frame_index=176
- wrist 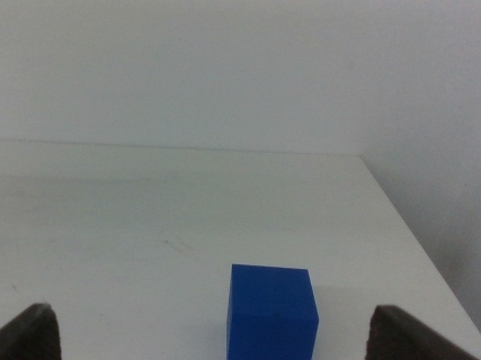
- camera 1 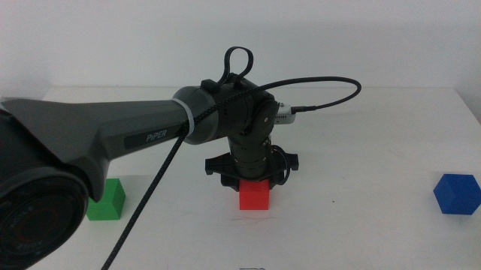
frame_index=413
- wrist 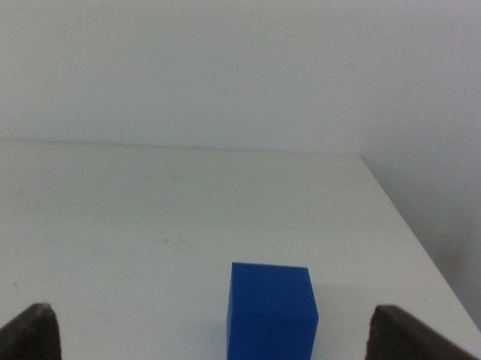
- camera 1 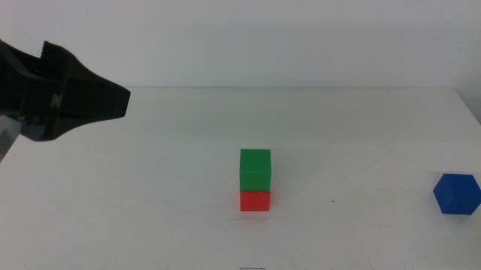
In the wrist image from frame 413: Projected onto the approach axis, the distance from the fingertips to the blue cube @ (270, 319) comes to 6 inches.
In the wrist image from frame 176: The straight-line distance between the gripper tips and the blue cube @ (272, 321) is 7 inches.
